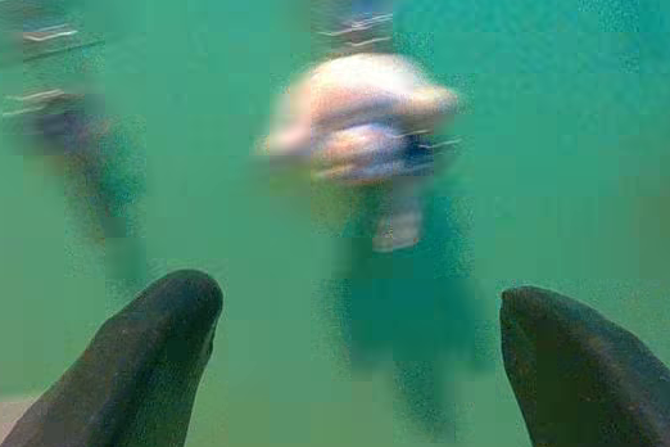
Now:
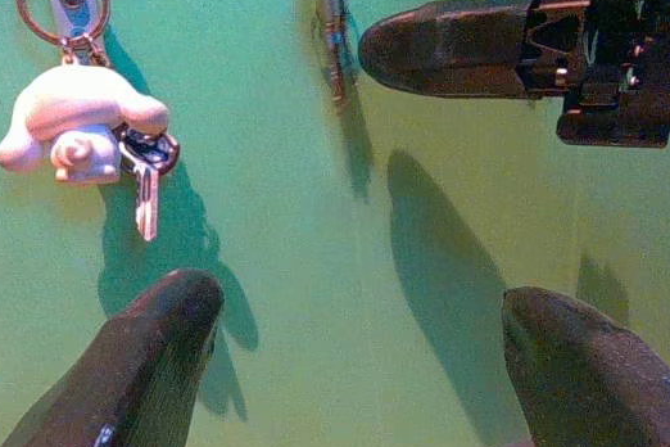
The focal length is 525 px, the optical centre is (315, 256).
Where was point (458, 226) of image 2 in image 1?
out of view
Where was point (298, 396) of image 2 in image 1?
out of view
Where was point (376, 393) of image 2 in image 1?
out of view
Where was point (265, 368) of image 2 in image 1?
[510, 424]
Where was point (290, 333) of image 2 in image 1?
hidden
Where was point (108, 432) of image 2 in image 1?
on the gripper
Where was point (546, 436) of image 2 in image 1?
on the gripper
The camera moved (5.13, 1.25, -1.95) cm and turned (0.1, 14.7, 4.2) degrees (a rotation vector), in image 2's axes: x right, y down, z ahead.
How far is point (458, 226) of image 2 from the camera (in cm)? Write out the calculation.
Same point in image 1: out of view, so can't triangulate
Depth ~ 24.4 cm
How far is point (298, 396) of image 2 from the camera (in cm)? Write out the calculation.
Same point in image 1: out of view, so can't triangulate
Depth ~ 25.8 cm
